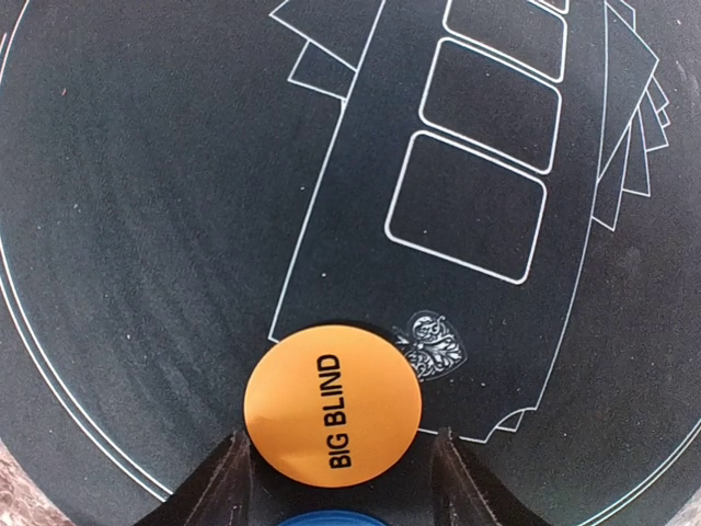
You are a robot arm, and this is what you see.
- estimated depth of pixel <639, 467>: 10.7 centimeters
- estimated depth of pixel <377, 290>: 10.0 centimeters
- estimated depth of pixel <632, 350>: 10.6 centimeters
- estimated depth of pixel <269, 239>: 9.9 centimeters
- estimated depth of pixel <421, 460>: 10.1 centimeters
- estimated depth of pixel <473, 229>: 10.2 centimeters
